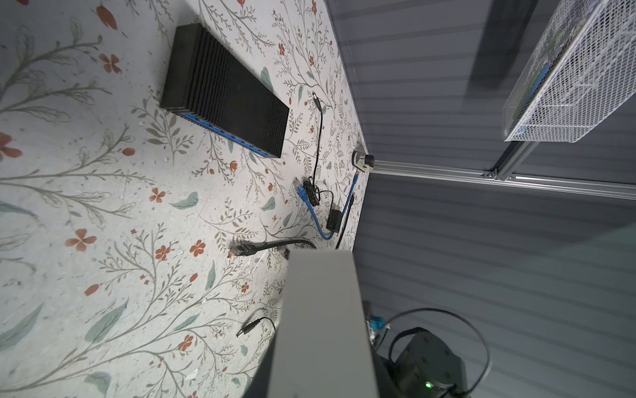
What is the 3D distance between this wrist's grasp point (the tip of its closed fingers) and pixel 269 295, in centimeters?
30.4

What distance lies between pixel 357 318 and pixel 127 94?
20.9 cm

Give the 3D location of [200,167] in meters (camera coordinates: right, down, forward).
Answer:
(-0.119, -0.030, 0.226)

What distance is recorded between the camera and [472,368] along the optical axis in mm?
669

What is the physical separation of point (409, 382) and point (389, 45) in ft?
1.868

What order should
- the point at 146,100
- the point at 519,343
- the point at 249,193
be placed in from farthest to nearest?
the point at 519,343
the point at 249,193
the point at 146,100

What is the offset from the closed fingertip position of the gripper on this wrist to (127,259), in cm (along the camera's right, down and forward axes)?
(-15.2, -0.6, 8.4)

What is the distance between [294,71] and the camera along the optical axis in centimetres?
34.6

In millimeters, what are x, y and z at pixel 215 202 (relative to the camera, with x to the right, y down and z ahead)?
(-114, 3, 248)

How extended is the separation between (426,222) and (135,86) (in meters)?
0.887

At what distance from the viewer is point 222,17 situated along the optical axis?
22.5 centimetres

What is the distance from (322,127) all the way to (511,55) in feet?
1.291

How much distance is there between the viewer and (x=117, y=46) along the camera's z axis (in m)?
0.155

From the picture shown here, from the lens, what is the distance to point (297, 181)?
39.0 cm

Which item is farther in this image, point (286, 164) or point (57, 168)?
point (286, 164)

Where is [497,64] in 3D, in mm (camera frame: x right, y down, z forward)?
(370, -261, 459)

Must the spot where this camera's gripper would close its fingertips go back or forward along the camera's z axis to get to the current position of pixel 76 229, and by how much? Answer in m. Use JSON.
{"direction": "forward", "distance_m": 0.055}

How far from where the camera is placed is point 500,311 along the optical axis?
688 mm

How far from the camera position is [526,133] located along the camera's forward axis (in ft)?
1.406

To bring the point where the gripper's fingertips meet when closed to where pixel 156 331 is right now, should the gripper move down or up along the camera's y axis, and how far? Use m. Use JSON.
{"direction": "down", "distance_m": 0.064}

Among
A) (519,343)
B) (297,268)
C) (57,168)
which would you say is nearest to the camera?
(297,268)

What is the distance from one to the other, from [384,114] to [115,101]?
0.663 metres

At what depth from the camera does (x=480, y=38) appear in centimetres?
42.6

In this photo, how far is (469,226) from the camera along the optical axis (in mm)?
792

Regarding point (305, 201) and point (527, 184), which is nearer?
point (305, 201)

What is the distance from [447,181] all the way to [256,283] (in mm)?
819

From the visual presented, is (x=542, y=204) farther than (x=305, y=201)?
Yes
